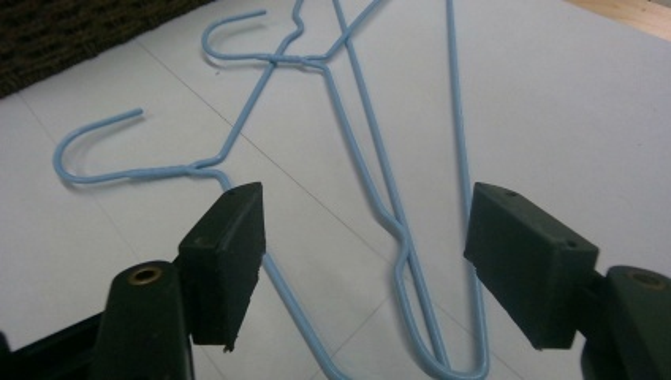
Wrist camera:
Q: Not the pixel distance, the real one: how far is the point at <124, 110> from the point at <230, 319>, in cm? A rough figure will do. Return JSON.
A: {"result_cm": 23}
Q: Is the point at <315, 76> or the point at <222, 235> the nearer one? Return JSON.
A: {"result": "point at <222, 235>"}
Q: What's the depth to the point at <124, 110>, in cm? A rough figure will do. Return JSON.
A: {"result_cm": 24}
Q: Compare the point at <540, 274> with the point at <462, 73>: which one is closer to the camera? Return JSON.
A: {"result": "point at <540, 274>"}
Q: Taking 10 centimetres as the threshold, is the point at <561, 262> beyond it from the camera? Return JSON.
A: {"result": false}
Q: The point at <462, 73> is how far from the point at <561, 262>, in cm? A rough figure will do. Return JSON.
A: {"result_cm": 22}
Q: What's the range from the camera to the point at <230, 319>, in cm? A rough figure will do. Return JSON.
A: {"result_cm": 7}
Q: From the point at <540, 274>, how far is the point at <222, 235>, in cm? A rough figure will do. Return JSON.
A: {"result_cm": 7}
